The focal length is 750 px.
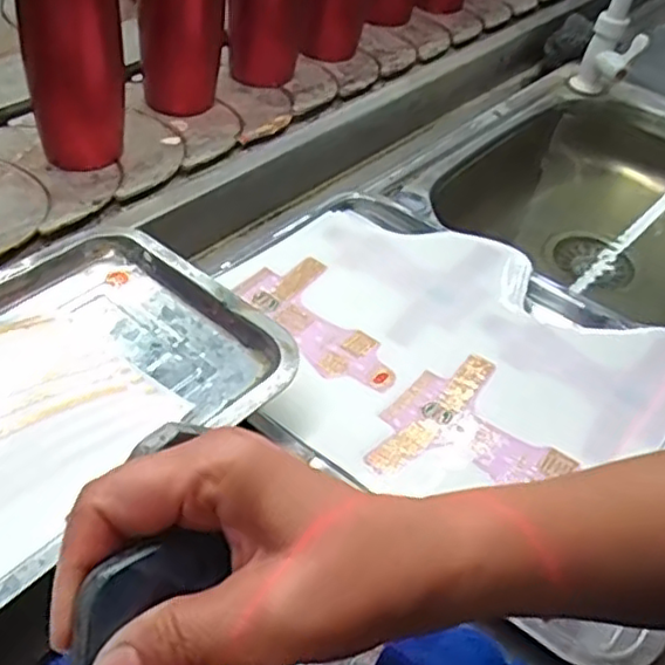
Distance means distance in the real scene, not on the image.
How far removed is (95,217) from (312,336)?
0.217 metres

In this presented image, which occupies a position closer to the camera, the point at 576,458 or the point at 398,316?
the point at 576,458

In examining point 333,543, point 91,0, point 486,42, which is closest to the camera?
point 333,543

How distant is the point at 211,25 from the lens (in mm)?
736

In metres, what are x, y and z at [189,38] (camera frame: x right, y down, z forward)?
(-0.143, -0.294, 0.727)

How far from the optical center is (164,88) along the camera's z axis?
748 millimetres

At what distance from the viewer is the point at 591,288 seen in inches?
32.58

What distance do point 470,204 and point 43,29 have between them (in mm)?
756

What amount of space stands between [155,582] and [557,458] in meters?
0.346

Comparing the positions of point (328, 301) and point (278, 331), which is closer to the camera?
point (278, 331)

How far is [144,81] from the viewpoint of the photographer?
75.8cm

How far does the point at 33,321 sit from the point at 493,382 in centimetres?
32.4

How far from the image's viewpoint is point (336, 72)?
0.882 m

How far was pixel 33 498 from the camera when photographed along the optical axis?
1.260 feet

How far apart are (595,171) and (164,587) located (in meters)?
0.837

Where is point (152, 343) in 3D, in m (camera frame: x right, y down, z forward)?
(-0.117, 0.007, 0.478)

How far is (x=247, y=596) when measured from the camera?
0.213m

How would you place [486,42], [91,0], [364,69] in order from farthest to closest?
[486,42], [364,69], [91,0]

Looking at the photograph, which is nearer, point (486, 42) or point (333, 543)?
point (333, 543)

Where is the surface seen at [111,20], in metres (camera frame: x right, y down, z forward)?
(-0.186, -0.264, 0.609)

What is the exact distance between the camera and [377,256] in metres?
0.644

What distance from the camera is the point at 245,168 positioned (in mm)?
665
